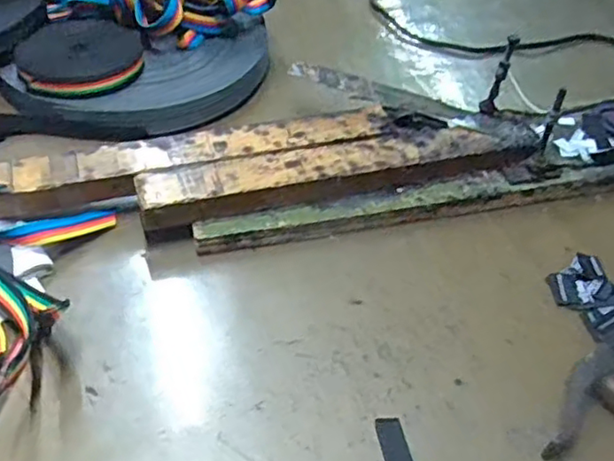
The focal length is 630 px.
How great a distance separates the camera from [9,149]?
0.534m

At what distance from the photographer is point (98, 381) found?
15.44 inches

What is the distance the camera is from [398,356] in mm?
421

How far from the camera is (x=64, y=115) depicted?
56.9cm

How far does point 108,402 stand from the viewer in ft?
1.259

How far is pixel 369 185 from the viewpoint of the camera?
19.48 inches

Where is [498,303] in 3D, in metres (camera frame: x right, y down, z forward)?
(0.139, 0.053, 0.457)

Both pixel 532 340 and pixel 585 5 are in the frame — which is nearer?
pixel 532 340

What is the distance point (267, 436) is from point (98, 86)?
37.0cm

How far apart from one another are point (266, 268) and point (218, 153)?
9.8 cm

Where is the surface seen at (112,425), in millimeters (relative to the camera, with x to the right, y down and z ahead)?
(-115, 116, 374)

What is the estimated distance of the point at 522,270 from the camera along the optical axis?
0.482 m

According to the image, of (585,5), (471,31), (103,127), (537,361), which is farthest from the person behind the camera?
(585,5)

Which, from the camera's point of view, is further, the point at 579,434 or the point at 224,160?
the point at 224,160

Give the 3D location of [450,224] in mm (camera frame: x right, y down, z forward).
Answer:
(116, -5, 507)

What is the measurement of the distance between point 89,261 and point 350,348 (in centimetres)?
19.7

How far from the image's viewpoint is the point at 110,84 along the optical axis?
586 millimetres

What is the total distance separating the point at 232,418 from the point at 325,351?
7.6 centimetres

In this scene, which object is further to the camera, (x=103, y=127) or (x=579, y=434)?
(x=103, y=127)

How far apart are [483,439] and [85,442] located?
236mm

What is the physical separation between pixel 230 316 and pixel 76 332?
0.332ft

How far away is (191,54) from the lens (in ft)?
2.043

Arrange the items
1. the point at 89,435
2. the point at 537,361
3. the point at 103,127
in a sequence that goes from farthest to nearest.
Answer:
the point at 103,127, the point at 537,361, the point at 89,435
